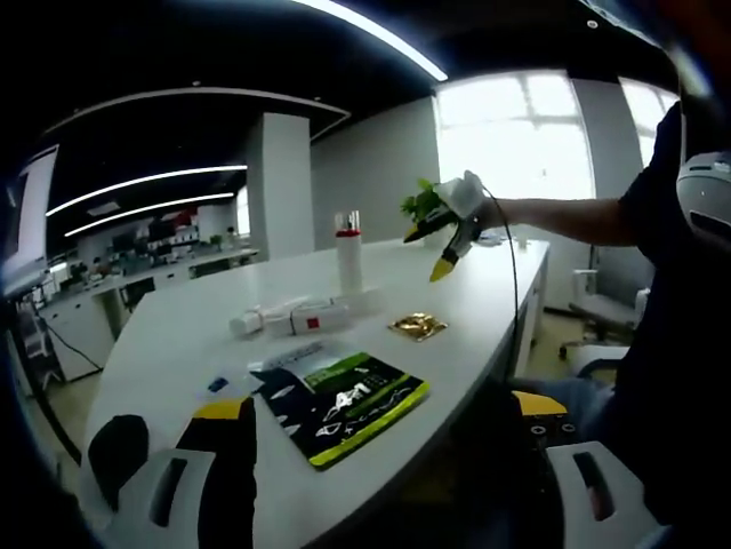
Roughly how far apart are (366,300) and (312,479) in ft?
0.941

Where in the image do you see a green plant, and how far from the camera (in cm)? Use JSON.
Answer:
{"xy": [419, 204], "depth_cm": 114.9}

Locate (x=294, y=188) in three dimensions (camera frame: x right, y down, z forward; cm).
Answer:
(-106.9, -128.6, 281.5)

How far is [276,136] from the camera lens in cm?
247.6

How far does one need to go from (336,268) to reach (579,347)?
1.793 meters

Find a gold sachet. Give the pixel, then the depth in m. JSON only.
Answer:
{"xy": [417, 325], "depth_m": 0.324}

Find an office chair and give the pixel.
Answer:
(600,309)

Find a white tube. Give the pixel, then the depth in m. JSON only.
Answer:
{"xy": [300, 319], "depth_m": 0.319}

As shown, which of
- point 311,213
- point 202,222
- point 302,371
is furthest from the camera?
point 202,222

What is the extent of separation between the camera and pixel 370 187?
3.067m

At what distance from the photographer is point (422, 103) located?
7.414 ft

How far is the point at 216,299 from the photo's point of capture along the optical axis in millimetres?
526

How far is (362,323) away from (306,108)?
3.382m

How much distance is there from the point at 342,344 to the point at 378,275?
388 millimetres

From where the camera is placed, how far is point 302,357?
25.4 cm

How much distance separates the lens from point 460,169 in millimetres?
2291

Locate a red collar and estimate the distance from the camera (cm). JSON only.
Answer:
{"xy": [347, 233], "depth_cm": 43.4}

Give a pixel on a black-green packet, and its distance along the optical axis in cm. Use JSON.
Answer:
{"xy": [339, 399], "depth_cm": 18.5}

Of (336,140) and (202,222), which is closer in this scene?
(336,140)

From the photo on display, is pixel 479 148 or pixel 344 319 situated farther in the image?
pixel 479 148

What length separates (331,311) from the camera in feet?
1.088

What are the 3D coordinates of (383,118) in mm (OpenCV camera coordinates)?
(84, -2258, 2661)

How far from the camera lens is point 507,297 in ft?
1.330
